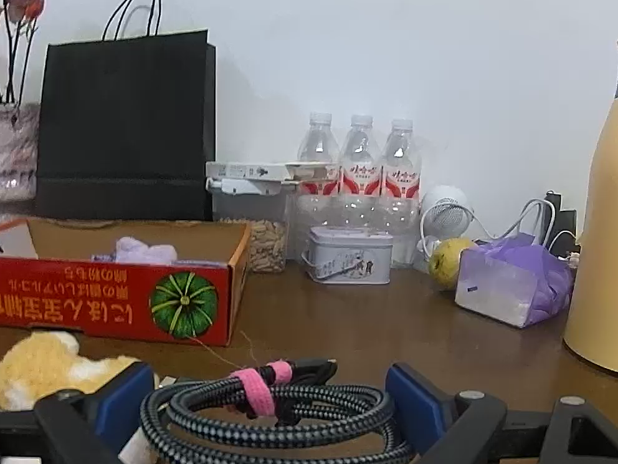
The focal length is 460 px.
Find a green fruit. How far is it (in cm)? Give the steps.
Pixel: (184, 299)
Edge pixels: (150, 304), (217, 304)
Size in pixels = 217 − 150 = 67 px
True size ≈ 5.7 cm
Distance = focal length × true size / size in pixels = 460 × 5.7 / 67 = 39.1 cm
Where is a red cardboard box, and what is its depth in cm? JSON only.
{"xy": [28, 273], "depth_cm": 37.4}
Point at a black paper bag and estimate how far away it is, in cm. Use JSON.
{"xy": [126, 132], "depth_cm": 58.4}
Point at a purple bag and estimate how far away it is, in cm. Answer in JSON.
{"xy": [513, 282], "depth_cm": 44.5}
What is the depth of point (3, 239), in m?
0.531
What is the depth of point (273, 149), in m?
0.694
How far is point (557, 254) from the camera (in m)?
0.655
